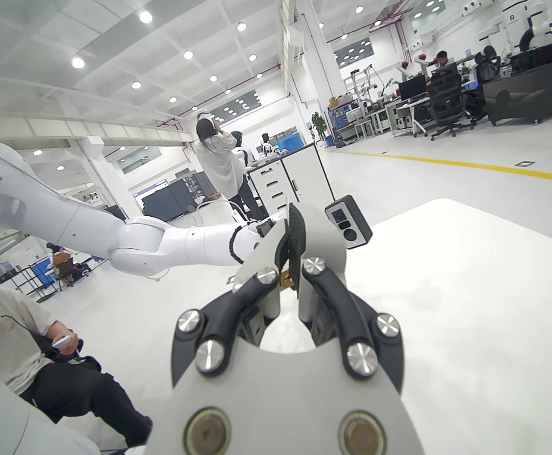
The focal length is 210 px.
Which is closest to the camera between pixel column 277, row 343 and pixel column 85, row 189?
pixel column 277, row 343
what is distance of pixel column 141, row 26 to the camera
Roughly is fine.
3.0 metres
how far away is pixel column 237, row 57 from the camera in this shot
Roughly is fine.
5.1 metres
